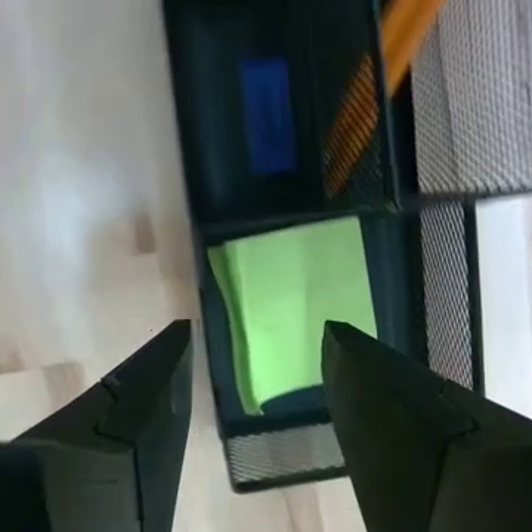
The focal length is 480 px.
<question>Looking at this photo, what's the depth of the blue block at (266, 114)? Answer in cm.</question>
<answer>20.4 centimetres or so.</answer>
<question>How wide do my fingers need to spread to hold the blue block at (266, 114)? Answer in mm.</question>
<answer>Roughly 21 millimetres.</answer>
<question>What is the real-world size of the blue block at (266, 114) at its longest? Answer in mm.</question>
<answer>Looks like 48 millimetres.</answer>
